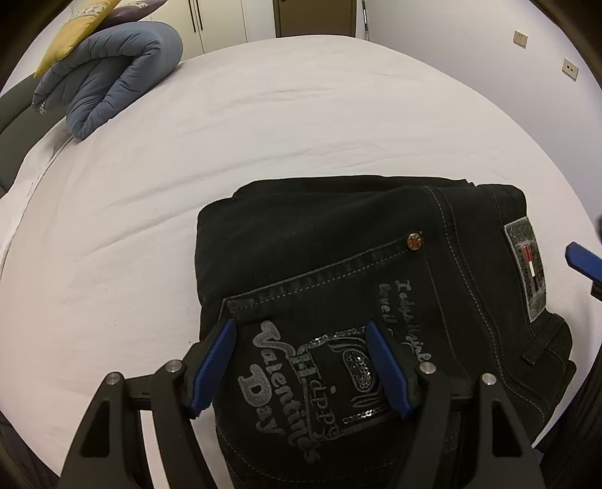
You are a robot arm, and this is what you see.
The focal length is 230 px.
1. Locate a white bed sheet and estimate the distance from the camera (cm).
x=263, y=112, 28 cm
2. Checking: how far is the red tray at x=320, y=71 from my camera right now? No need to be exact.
not in this picture
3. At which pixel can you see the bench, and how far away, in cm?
not found
